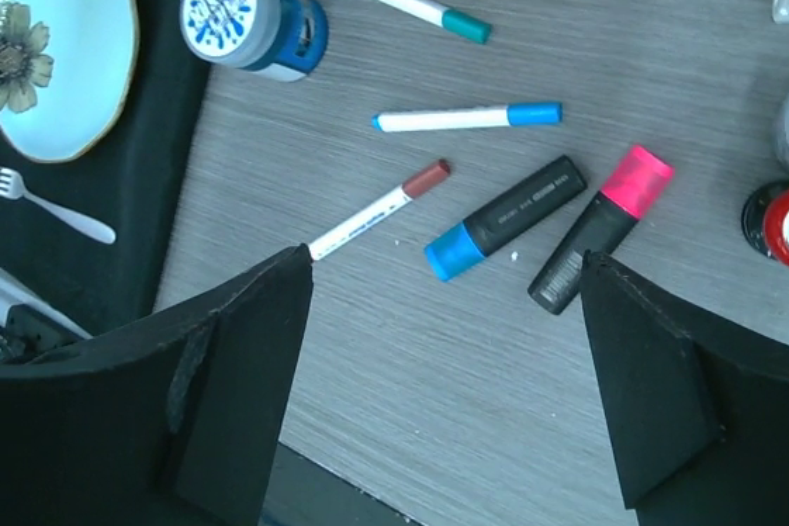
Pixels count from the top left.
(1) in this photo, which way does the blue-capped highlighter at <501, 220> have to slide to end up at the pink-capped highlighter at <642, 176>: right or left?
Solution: right
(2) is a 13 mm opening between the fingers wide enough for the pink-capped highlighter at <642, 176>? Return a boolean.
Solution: false
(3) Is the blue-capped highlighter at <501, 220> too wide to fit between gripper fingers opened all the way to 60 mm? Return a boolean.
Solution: false
